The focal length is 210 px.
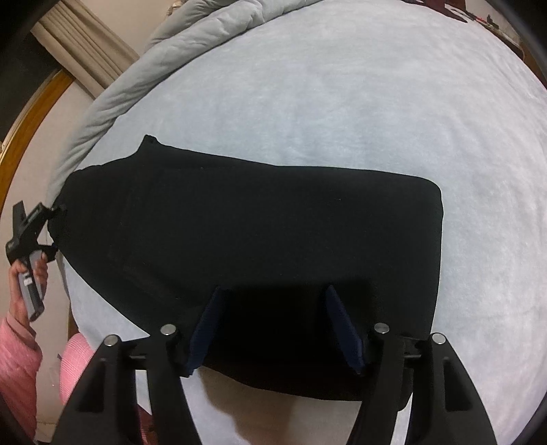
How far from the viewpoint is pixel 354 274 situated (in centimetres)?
12.2

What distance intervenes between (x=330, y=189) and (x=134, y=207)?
0.679 feet

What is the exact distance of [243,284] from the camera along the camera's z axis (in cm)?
13.9

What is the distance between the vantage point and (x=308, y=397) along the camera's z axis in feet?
0.346

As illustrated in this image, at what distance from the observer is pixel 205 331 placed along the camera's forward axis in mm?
84

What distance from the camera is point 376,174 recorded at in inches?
5.54

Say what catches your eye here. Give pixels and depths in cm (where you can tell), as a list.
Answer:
- black pants (253, 246): 14.6 cm
- pale grey bed sheet (359, 110): 18.5 cm
- pink sleeve (17, 359)

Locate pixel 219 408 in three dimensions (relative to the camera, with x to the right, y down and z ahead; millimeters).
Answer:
(-43, 142, 120)

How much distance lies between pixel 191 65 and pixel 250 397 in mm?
683

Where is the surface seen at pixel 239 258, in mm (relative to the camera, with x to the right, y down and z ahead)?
(-24, 19, 146)

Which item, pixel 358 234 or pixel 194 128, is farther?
pixel 194 128

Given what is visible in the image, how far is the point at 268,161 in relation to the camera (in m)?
0.193

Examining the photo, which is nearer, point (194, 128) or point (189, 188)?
point (189, 188)

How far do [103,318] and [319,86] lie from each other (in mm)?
417

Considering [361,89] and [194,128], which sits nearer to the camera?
[361,89]

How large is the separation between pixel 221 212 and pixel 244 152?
8.1cm

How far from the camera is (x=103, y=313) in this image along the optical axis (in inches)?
7.68

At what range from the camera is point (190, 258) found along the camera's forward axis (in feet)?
0.513
